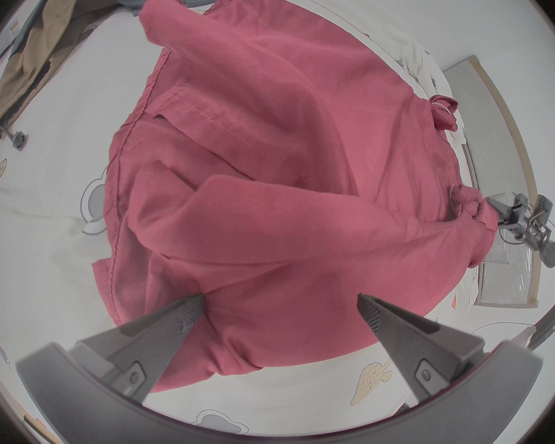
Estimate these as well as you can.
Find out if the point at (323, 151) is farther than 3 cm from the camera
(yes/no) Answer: Yes.
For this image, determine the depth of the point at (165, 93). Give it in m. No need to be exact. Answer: Around 0.07 m.
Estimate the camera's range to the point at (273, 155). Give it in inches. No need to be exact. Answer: Around 3 in.
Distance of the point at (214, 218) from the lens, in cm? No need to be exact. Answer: Around 7 cm.
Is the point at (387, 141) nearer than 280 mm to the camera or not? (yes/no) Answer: Yes.
